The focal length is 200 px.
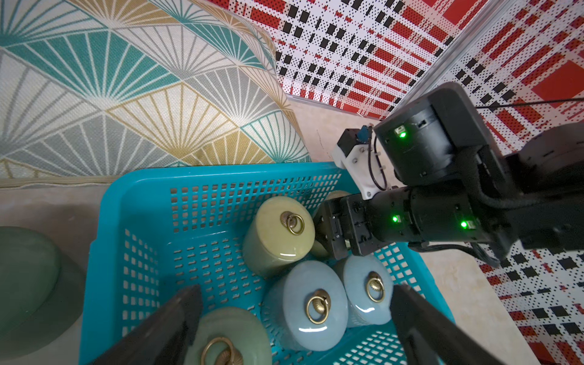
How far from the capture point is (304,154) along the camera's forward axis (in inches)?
12.13

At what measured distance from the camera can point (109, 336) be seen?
133 mm

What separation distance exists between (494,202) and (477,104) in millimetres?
639

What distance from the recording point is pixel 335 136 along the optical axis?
58.0 cm

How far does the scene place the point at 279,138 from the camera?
10.80 inches

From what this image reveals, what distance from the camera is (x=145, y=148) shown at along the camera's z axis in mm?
206

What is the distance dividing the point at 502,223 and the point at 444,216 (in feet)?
0.116

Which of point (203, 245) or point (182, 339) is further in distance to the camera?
point (203, 245)

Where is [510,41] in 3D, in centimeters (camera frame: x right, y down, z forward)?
(56.5, -34.0, 53.4)

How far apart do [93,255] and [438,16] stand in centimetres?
81.6

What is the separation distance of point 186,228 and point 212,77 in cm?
18.0

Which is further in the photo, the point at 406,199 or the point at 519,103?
the point at 519,103

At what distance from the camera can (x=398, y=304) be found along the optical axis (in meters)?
0.091

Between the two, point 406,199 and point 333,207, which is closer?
point 406,199

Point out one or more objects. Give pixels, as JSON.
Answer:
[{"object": "dark green canister", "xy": [29, 285]}]

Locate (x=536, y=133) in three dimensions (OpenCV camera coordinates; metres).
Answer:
(0.586, -0.106, 0.496)

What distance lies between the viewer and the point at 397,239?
220 mm

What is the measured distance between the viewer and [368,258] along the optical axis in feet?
0.896
